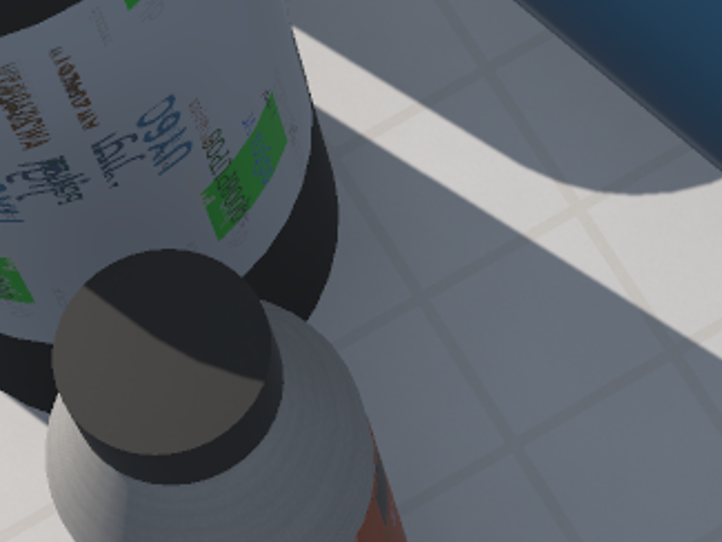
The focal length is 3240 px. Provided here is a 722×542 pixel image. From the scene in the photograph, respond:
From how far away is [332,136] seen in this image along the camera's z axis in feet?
1.942

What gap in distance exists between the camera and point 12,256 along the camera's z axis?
504 millimetres

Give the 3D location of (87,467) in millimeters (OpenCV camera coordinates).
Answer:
(-39, 28, 461)

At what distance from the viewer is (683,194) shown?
580mm

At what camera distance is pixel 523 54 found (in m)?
0.594

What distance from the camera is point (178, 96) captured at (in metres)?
0.477

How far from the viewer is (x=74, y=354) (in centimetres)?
44.4

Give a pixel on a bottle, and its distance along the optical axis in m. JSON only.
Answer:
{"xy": [229, 498], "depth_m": 0.456}

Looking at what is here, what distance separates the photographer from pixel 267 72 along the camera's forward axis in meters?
0.505

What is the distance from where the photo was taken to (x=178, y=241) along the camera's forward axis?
513 millimetres
